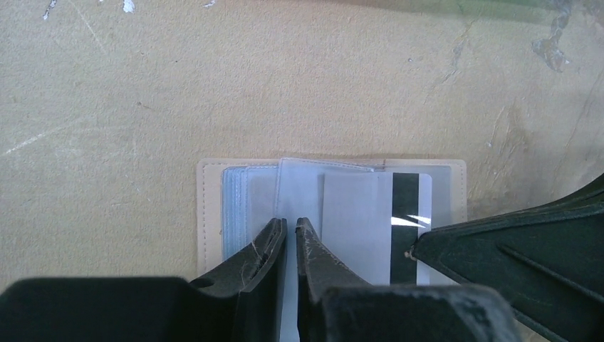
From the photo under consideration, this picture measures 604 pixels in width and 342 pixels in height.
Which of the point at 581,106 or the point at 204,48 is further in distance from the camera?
the point at 581,106

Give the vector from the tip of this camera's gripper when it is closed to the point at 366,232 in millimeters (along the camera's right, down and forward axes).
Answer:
(42, 9, 27)

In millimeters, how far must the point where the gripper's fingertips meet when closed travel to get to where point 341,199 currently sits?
38

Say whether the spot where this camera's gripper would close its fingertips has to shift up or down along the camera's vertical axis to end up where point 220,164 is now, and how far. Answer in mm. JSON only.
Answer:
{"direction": "up", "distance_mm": 30}

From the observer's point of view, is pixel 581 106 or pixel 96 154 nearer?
pixel 96 154

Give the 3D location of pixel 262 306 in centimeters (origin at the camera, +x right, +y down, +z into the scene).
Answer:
(-1.1, 3.2, 7.4)

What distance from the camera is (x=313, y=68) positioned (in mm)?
167

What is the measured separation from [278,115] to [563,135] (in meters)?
0.215

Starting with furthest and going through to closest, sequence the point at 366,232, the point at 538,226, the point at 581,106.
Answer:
the point at 581,106
the point at 366,232
the point at 538,226

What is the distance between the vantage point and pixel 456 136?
197 millimetres

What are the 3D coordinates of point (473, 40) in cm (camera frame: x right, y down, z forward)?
(10.9, -8.7, 19.8)

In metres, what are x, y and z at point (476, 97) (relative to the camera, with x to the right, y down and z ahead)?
(0.112, -0.050, 0.200)

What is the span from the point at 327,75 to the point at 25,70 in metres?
0.139

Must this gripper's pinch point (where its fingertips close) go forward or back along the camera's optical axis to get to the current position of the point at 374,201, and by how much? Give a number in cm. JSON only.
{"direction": "forward", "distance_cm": 2.9}

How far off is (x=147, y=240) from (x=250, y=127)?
0.074m

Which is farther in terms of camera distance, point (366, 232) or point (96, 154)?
point (366, 232)

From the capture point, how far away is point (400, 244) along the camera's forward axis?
18.0 centimetres

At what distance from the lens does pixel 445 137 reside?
0.638 ft

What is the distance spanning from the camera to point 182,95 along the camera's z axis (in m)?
0.149

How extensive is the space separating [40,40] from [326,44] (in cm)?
13.3

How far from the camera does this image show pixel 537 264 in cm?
12.9

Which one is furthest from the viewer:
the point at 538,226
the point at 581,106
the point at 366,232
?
the point at 581,106

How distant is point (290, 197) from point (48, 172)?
111 mm

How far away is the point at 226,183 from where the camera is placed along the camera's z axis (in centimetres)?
15.5

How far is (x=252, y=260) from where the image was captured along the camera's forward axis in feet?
0.295

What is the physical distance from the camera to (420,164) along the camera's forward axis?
0.189 metres

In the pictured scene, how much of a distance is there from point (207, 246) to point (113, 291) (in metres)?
0.128
